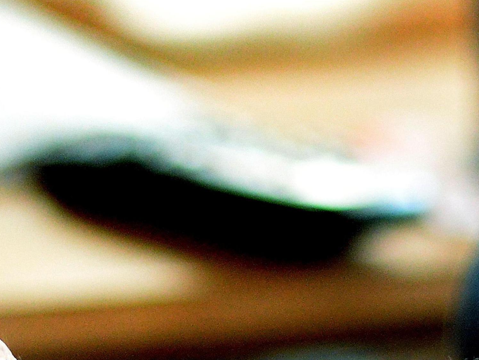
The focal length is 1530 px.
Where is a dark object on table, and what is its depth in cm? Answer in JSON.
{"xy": [227, 191], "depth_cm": 56.5}
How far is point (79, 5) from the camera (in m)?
0.822
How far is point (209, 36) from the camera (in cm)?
81.8
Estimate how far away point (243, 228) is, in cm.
56.5
